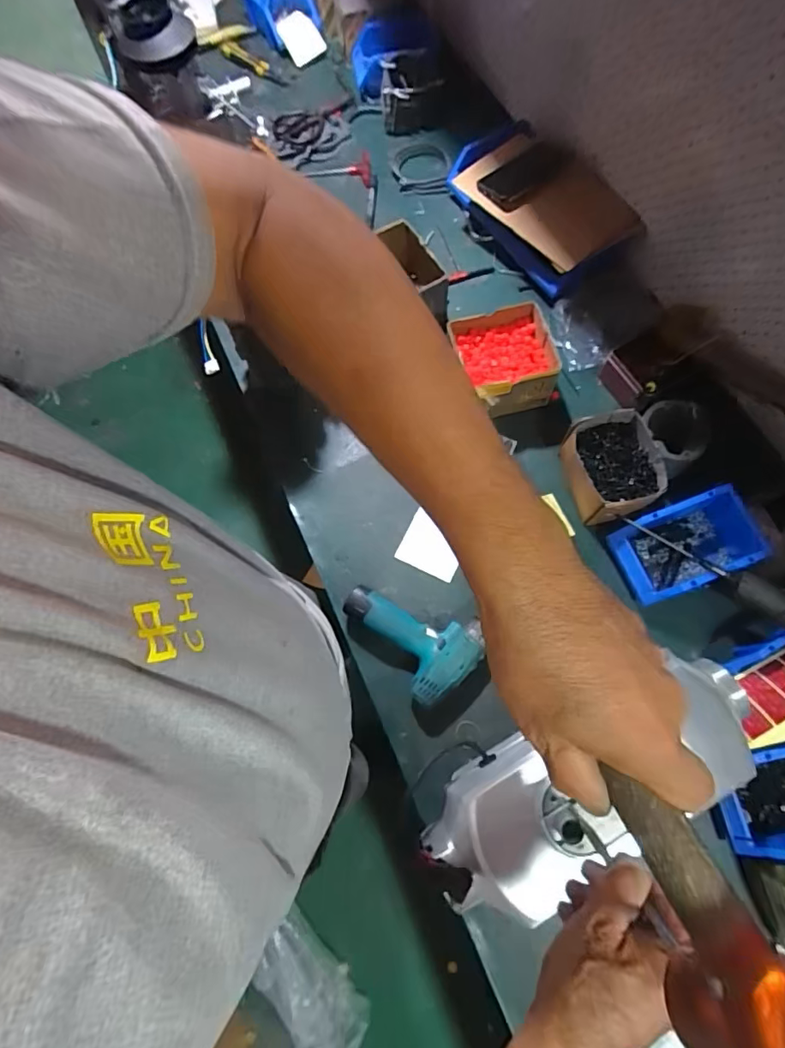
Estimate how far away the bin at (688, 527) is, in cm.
71.6
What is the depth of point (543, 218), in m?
0.83
